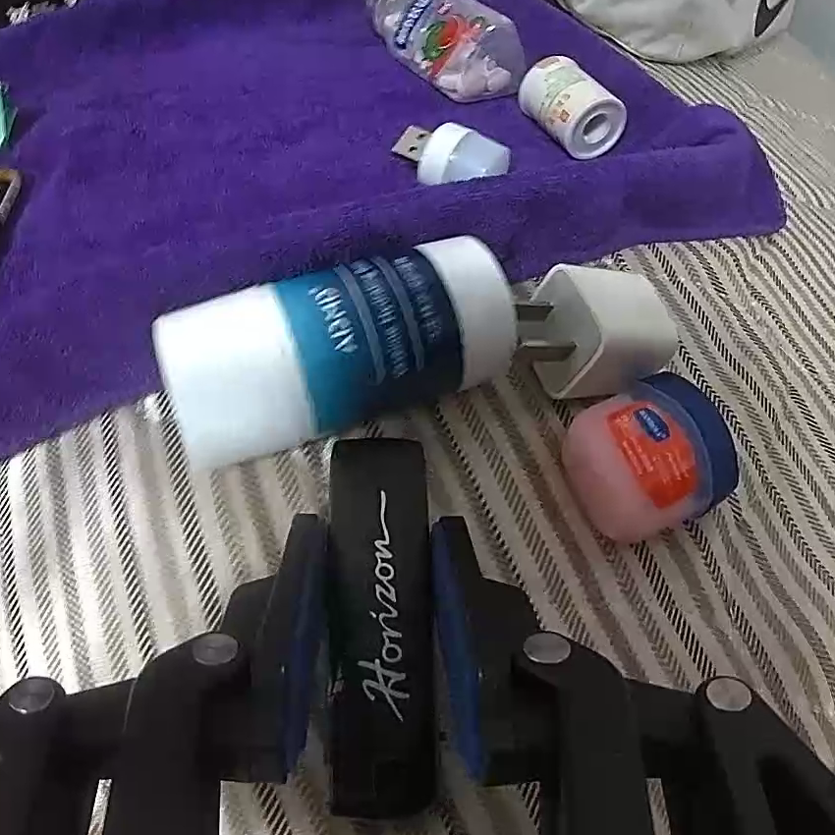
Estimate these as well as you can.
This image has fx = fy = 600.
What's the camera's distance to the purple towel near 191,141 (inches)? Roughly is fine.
approximately 8 inches
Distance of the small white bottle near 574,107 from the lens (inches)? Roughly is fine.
approximately 7 inches
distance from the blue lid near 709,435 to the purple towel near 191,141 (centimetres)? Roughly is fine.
approximately 19 centimetres
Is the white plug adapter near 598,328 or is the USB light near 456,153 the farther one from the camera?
the USB light
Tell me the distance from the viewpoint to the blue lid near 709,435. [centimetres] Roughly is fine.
approximately 12 centimetres
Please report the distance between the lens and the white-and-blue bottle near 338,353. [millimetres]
approximately 119 millimetres
